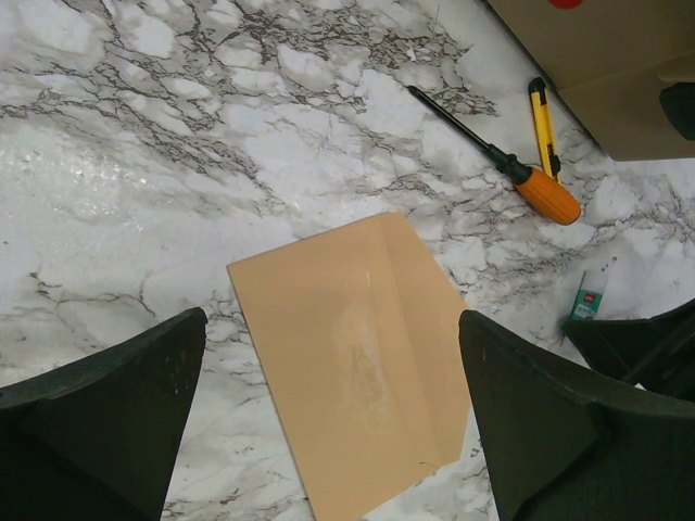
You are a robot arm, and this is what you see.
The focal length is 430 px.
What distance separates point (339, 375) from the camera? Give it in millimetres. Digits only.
308
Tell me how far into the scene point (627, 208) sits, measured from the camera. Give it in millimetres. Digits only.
435
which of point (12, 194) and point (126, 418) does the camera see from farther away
point (12, 194)
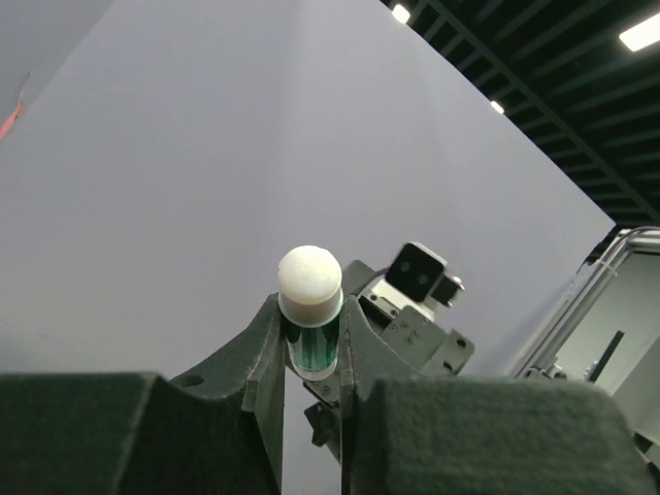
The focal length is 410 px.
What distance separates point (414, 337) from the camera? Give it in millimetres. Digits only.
308
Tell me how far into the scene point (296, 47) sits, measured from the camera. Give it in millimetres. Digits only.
721
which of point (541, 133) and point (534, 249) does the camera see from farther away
point (541, 133)
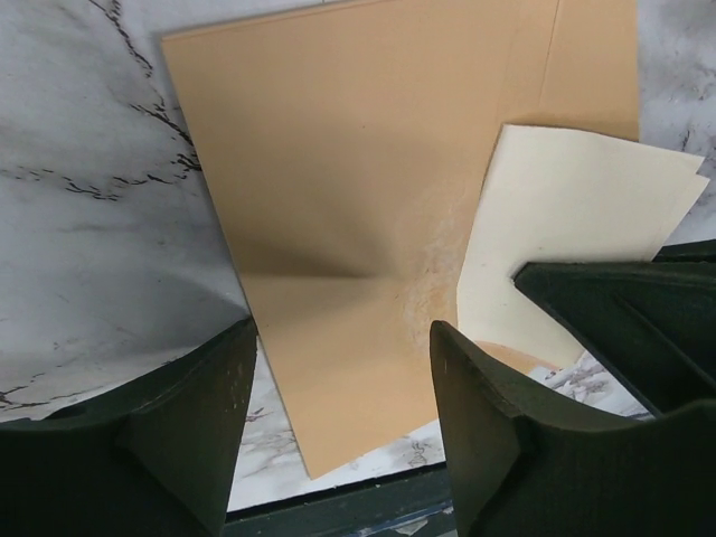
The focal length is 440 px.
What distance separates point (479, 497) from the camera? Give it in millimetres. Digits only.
87
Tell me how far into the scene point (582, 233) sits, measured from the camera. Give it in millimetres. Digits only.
167
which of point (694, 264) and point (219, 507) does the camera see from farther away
point (694, 264)
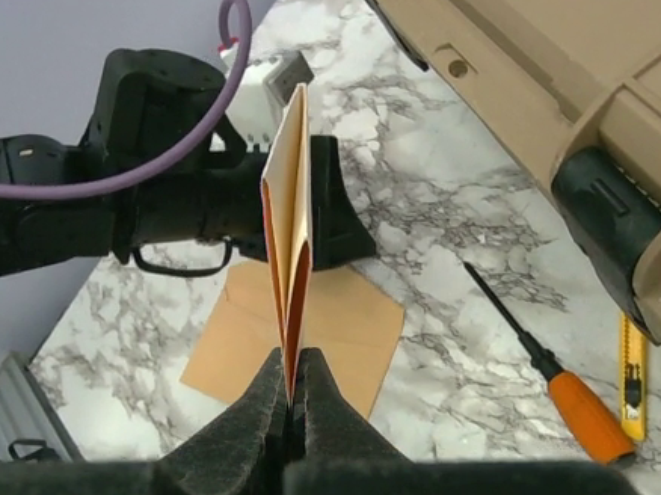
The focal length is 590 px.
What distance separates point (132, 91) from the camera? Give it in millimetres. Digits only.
345
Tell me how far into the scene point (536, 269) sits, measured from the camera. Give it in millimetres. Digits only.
439
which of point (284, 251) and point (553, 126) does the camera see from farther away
point (553, 126)
